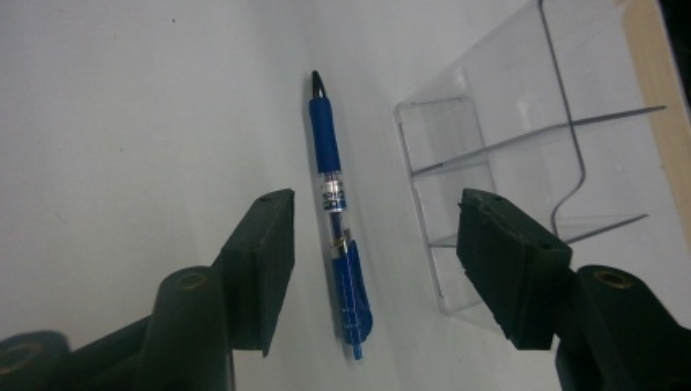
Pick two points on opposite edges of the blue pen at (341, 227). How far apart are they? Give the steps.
Real span: about 14.3 cm
Edge pixels: (318, 73), (361, 352)
Span in pixels = sqrt((361 - 318)^2 + (352 - 73)^2) = 282 px
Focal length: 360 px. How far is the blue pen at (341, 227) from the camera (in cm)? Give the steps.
Distance = focal length * real span / span in pixels = 360 * 14.3 / 282 = 18.3 cm
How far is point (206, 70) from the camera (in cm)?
17.4
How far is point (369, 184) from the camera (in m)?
0.194
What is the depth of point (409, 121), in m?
0.206
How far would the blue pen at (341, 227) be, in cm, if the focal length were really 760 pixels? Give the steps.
Distance = focal length * real span / span in pixels = 760 * 14.3 / 282 = 38.5 cm
